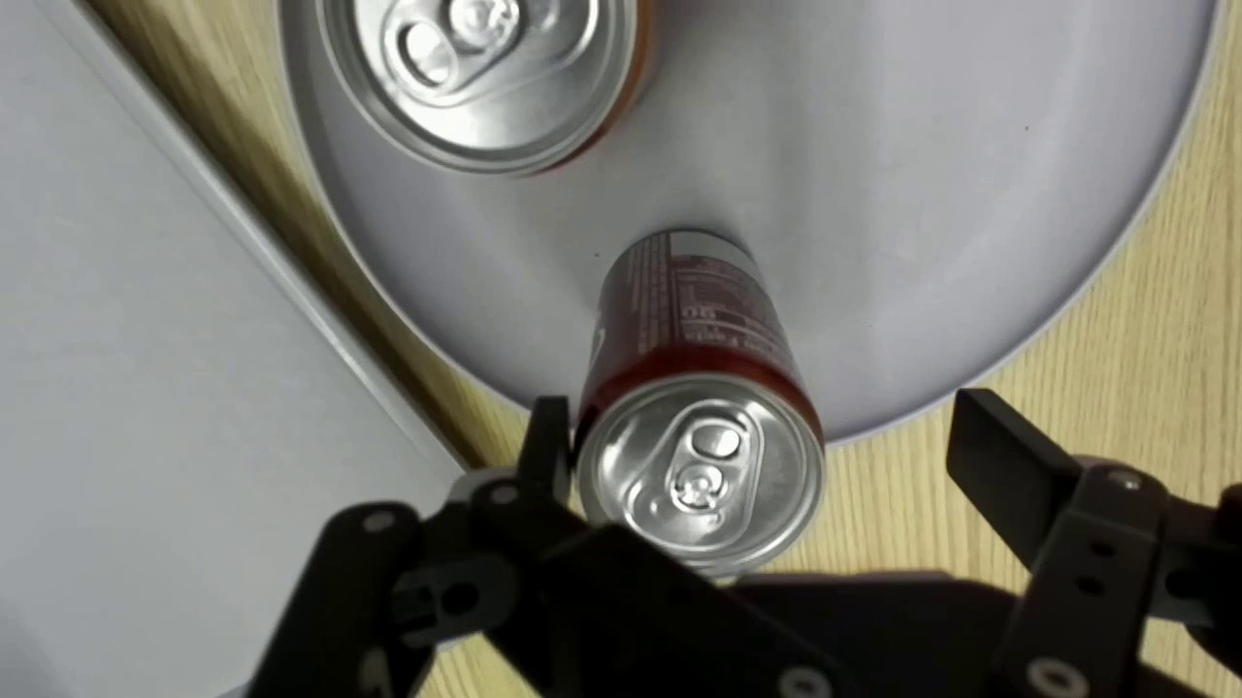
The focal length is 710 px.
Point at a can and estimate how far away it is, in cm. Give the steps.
Position in the image: (701, 437)
Endpoints: (586, 381), (819, 424)
Apparent size = √((819 - 586)² + (424 - 381)²) = 237 px
Physical size ≈ 5.2 cm
Distance from the camera = focal length · physical size / apparent size = 710 · 5.2 / 237 = 15.6 cm
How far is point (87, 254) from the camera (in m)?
0.248
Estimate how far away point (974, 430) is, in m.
0.148
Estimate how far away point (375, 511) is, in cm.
10.8
